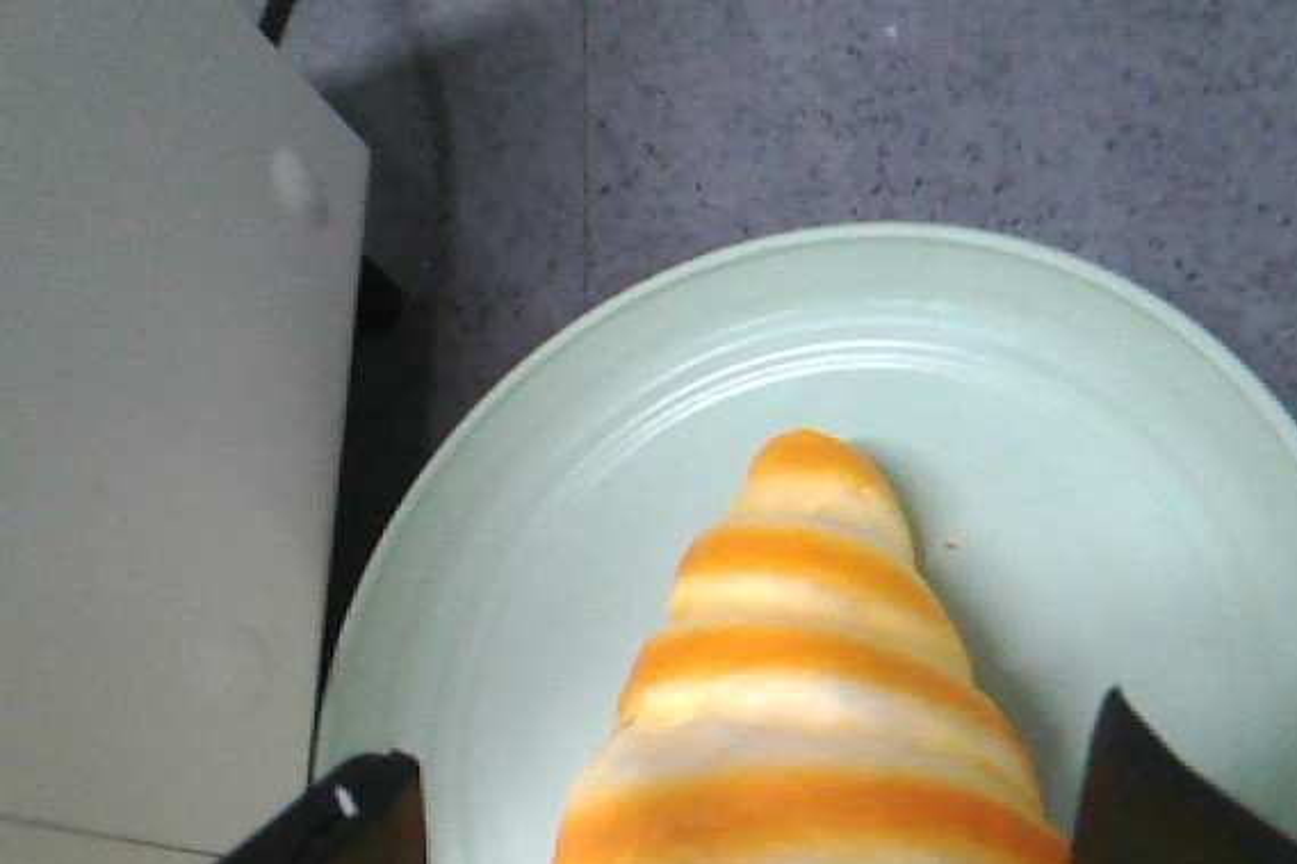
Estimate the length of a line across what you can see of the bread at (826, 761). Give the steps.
Real size ≈ 7.0 cm
Endpoints: (589, 761), (1031, 761)
Size in the image = 1031 − 589 = 442 px
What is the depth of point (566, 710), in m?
0.241
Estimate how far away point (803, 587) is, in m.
0.186
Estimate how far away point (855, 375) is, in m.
0.243
